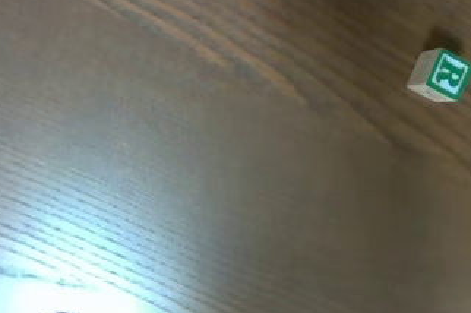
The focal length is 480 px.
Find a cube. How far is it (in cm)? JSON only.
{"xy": [442, 72], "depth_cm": 34.0}
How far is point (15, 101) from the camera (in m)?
0.310
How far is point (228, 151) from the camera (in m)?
0.345
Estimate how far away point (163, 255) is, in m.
0.344
